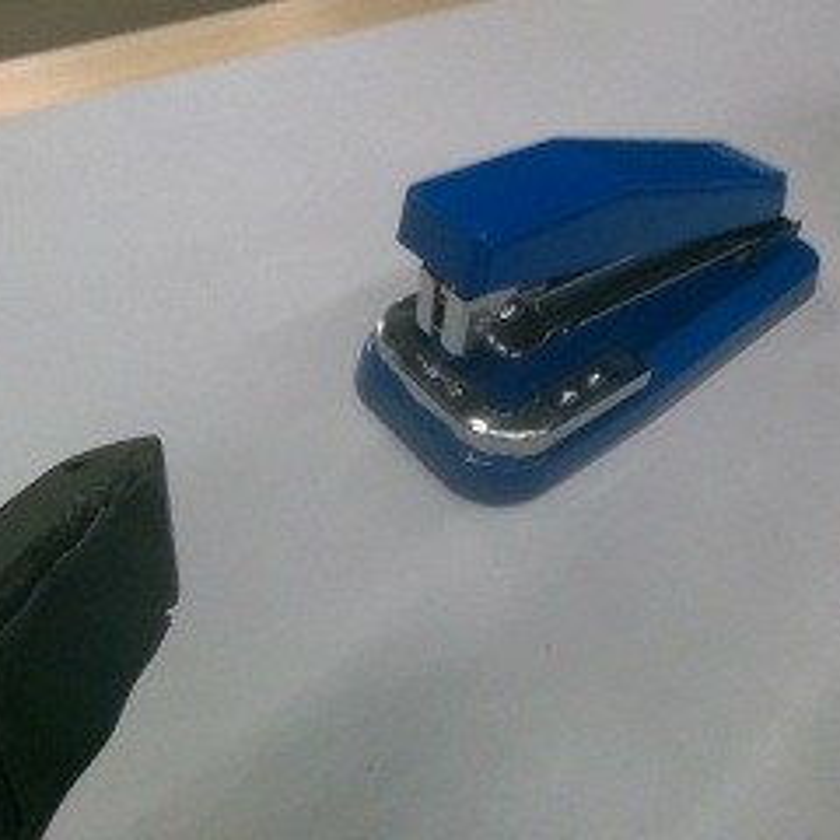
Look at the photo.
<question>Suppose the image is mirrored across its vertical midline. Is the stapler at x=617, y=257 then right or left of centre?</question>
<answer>Left.</answer>
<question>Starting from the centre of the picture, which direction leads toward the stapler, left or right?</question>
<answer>Right.</answer>
